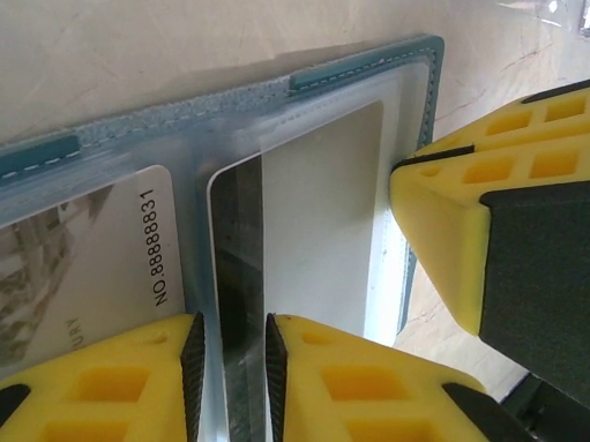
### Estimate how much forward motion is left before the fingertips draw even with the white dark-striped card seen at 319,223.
Approx. 1.8 centimetres

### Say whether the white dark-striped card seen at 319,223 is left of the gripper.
No

